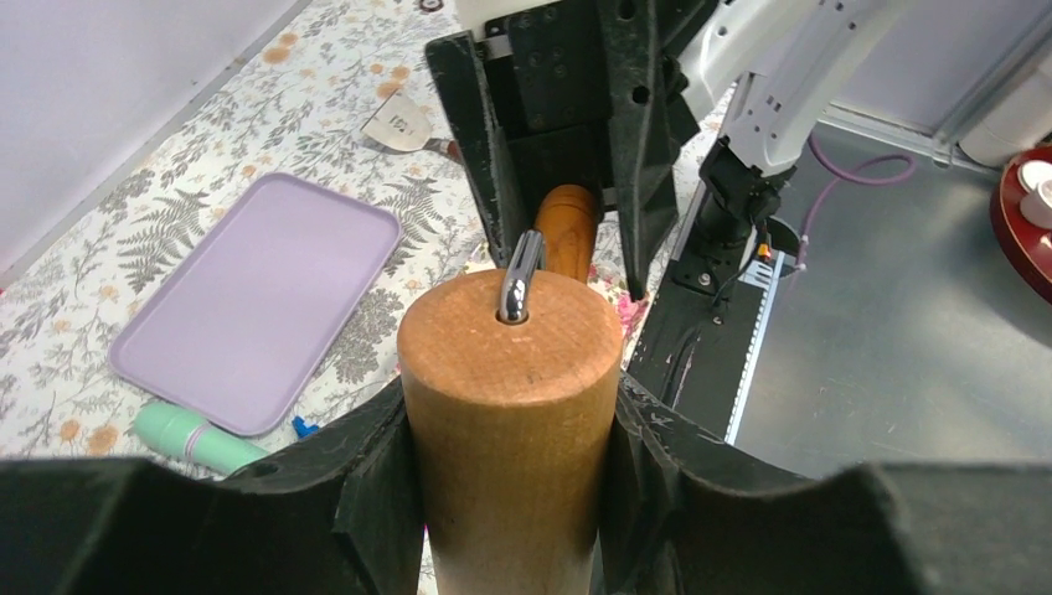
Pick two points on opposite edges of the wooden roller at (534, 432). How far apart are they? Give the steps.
Real size ≈ 3.4 cm
Endpoints: (412, 432), (608, 432)
Apparent size = 608 − 412 = 196 px
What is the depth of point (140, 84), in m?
0.714
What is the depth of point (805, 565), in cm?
3.8
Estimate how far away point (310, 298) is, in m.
0.623
